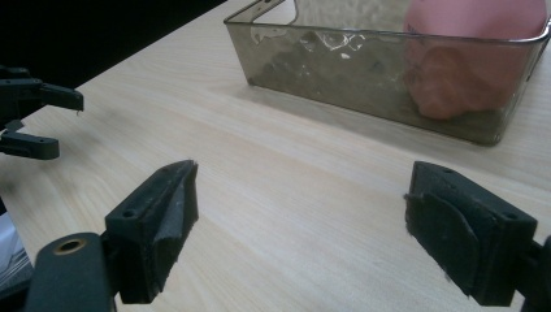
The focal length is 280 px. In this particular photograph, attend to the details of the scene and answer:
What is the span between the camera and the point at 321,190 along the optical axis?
207mm

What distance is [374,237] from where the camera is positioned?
0.564 ft

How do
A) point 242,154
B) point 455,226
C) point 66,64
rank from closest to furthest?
point 455,226 → point 242,154 → point 66,64

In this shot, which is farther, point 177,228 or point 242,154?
point 242,154

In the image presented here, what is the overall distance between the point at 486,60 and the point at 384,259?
128mm

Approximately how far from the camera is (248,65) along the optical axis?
316 mm

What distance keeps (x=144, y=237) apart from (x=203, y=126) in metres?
0.251

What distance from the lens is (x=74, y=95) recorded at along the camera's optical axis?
12.64 inches

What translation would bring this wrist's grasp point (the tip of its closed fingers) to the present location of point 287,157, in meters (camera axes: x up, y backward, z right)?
(0.005, -0.126, 0.002)

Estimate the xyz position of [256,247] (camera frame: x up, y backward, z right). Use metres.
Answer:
(-0.061, -0.187, -0.012)

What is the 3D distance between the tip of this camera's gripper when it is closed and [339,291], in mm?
85

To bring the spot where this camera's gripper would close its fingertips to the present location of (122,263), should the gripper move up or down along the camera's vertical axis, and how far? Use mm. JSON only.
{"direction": "down", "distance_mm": 18}

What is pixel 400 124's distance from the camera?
232 millimetres

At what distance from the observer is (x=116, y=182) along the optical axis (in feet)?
0.900

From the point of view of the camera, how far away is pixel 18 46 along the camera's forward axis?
0.717 meters

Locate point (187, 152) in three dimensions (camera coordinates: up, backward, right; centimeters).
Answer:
(0.3, -28.0, -8.6)

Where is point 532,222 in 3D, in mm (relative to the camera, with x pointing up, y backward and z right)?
(-15, -61, 56)

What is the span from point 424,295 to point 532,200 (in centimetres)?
8.9

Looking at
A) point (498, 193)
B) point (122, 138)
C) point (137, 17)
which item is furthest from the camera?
point (137, 17)

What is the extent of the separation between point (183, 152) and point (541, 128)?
291mm

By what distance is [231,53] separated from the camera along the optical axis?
1.400 feet

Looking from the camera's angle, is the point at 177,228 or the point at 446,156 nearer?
the point at 177,228

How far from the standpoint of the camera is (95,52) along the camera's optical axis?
86.6cm

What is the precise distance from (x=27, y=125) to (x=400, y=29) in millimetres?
545

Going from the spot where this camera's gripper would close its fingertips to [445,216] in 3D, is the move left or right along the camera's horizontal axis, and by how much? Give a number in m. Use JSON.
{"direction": "right", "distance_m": 0.038}

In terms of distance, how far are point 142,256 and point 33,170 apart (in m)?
0.368
